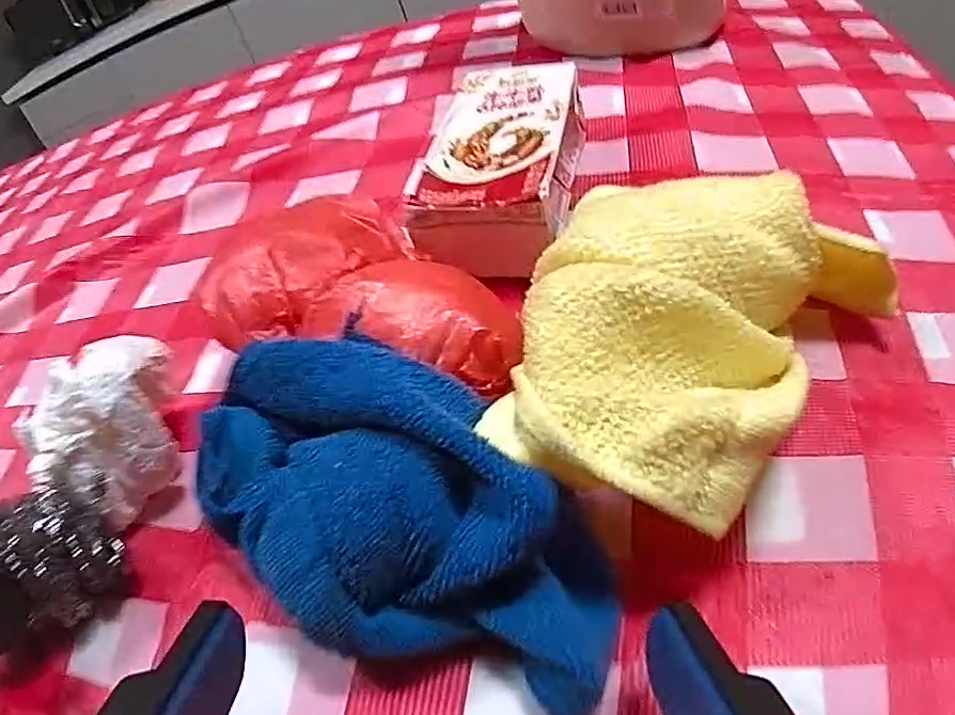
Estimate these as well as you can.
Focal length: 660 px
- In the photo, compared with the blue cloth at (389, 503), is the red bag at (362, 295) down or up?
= up
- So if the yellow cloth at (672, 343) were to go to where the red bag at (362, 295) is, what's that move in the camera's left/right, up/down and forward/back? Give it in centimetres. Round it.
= 7 left, then 2 up, then 3 forward
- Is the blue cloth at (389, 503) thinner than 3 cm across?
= no
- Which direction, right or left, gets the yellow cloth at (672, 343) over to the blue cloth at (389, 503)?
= left
